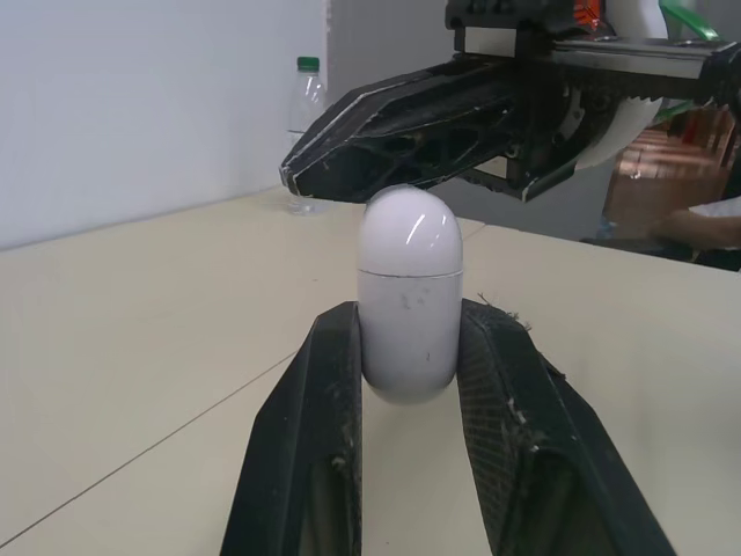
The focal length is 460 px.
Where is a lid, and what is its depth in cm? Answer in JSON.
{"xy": [410, 232], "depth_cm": 8.2}
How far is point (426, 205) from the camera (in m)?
0.09
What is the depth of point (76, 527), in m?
0.20
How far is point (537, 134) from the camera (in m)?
0.13
